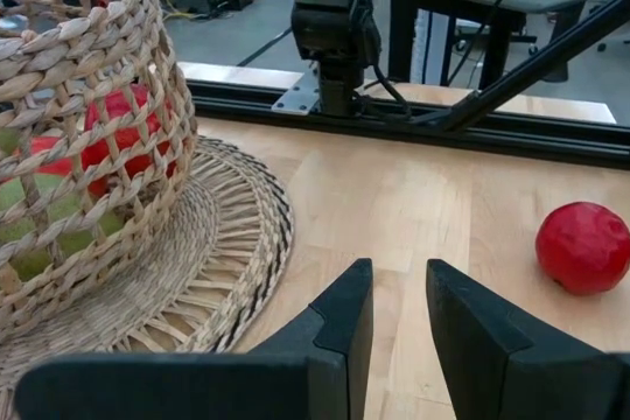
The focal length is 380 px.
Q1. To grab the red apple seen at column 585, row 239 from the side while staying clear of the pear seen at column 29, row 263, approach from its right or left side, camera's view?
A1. right

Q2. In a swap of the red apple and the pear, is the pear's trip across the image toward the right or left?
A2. right

